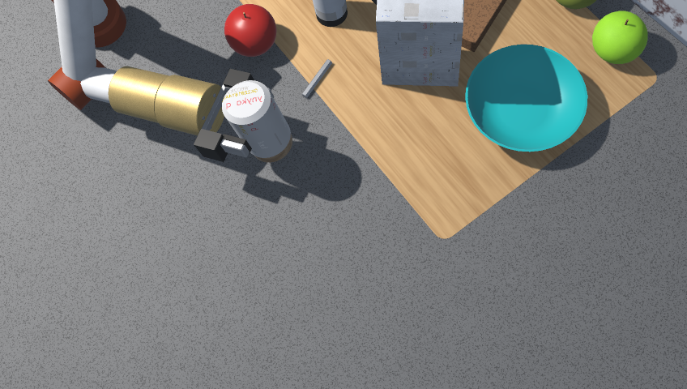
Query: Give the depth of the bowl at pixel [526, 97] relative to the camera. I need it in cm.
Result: The bowl at pixel [526, 97] sits 104.9 centimetres from the camera.
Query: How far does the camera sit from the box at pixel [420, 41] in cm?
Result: The camera is separated from the box at pixel [420, 41] by 96.7 centimetres.
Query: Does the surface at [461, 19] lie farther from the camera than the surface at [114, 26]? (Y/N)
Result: N.
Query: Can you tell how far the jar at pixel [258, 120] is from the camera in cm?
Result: The jar at pixel [258, 120] sits 92.0 centimetres from the camera.
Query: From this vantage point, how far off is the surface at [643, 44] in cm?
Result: The surface at [643, 44] appears at a camera distance of 101.3 centimetres.
